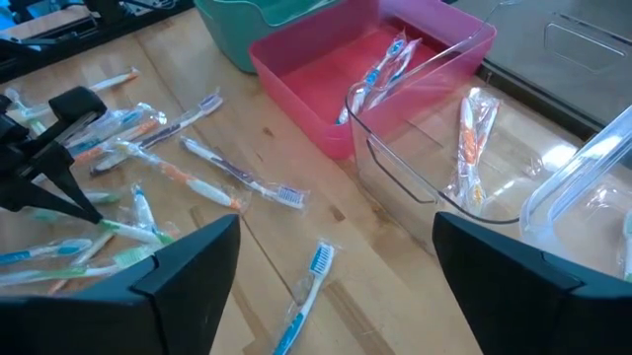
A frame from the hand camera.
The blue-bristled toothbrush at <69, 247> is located 32.8 cm from the end effector's fingertips.
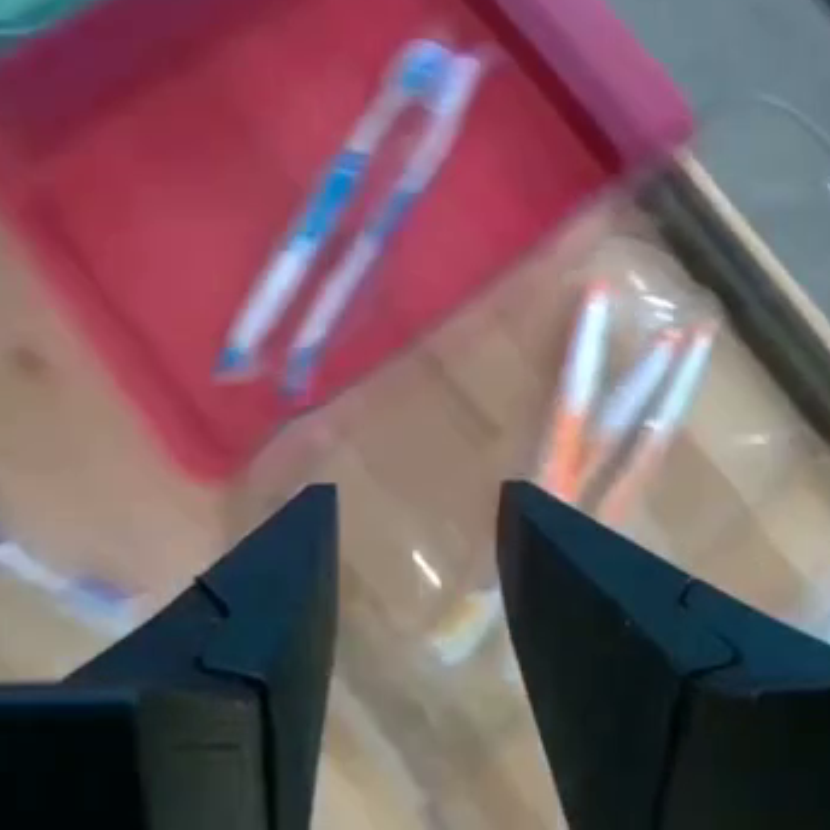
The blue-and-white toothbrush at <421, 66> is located 30.8 cm from the end effector's fingertips.
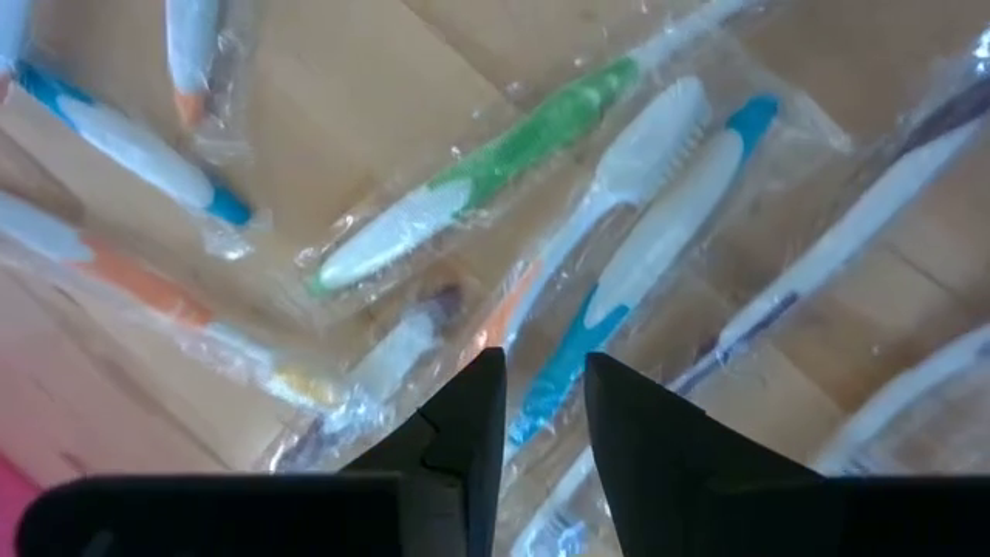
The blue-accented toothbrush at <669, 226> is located 5.1 cm from the end effector's fingertips.
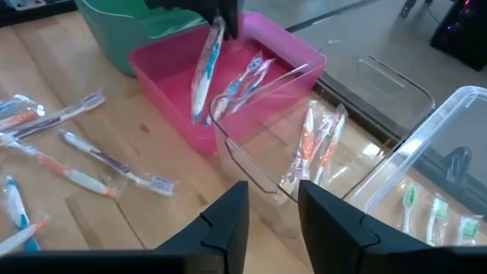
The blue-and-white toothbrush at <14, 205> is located 33.8 cm from the end effector's fingertips.
